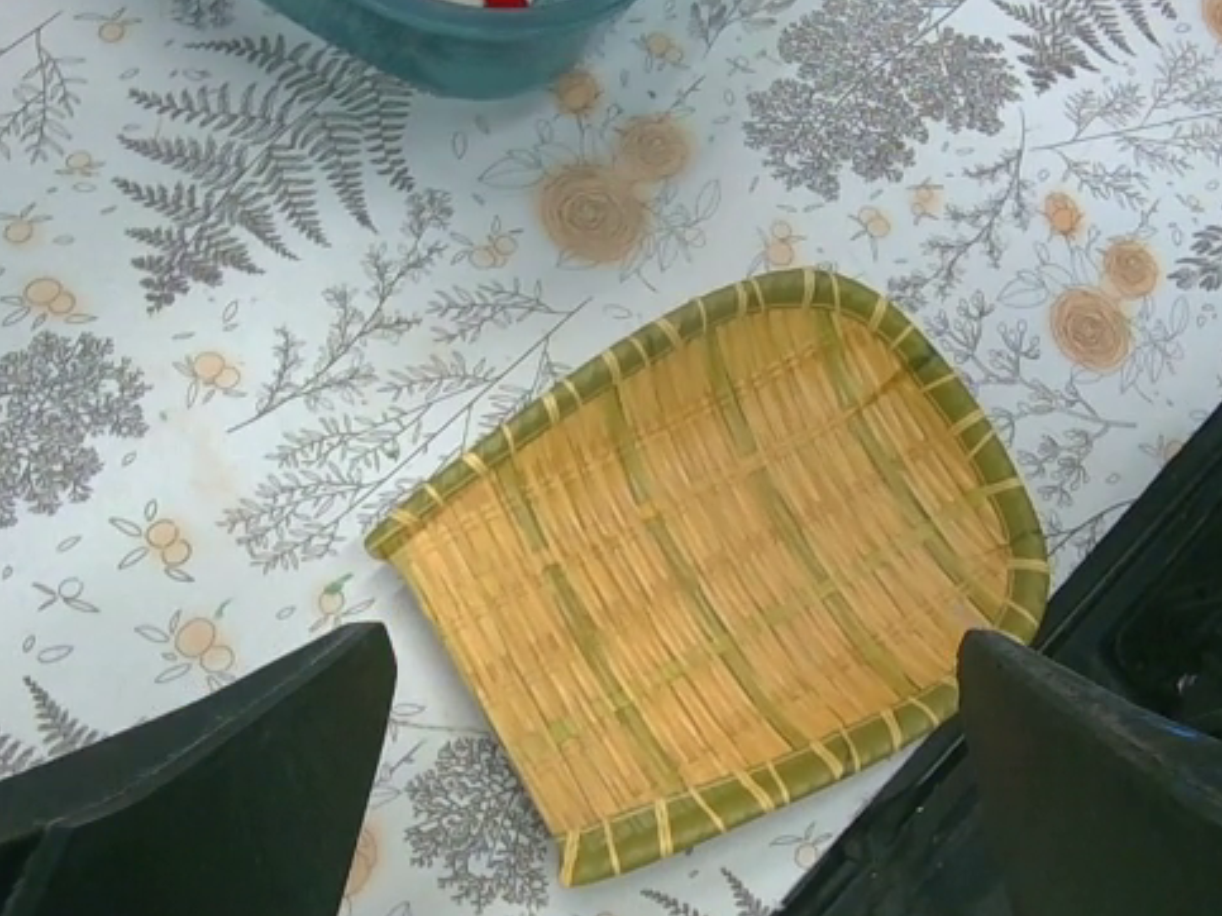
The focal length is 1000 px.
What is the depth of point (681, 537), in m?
0.354
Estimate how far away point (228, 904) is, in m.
0.099
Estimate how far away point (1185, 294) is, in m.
0.448
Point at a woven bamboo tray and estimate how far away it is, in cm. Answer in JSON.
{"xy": [704, 580], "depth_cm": 35.2}
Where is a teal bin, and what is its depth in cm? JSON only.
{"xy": [444, 49], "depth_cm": 33.9}
